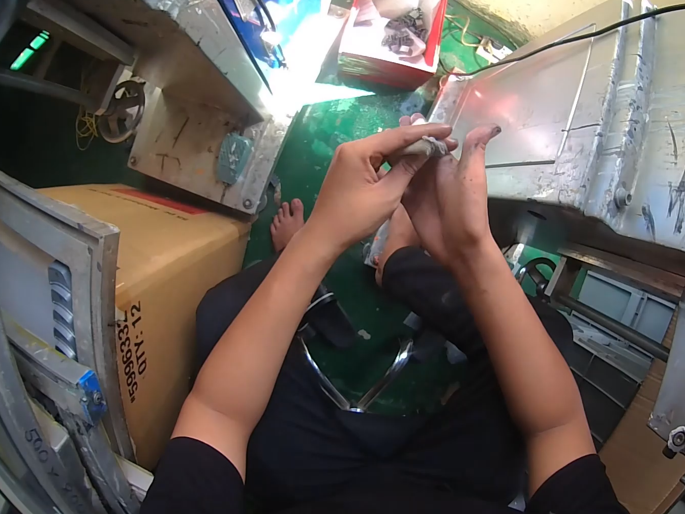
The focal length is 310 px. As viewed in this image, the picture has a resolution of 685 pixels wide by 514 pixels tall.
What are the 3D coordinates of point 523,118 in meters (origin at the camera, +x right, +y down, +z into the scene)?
(0.443, -0.358, 0.635)

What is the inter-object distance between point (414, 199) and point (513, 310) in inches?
5.72

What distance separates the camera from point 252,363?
0.944ft

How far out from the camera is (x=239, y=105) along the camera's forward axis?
24.77 inches

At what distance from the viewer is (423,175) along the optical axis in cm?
28.6

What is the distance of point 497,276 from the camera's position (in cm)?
25.3

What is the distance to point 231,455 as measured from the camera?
0.247 m

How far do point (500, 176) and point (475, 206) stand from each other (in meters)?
0.198

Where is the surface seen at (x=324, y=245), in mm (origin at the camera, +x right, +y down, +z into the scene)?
(-16, -10, 271)

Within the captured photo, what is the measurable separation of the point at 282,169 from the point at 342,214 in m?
0.628

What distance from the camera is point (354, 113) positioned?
803 millimetres

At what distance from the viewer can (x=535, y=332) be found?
0.253m

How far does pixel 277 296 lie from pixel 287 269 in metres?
0.026

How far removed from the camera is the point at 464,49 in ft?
2.483

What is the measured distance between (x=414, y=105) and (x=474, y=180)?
2.296 ft

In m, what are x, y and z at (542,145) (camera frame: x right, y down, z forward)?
(0.239, -0.140, 0.307)

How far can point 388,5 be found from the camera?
0.636 meters
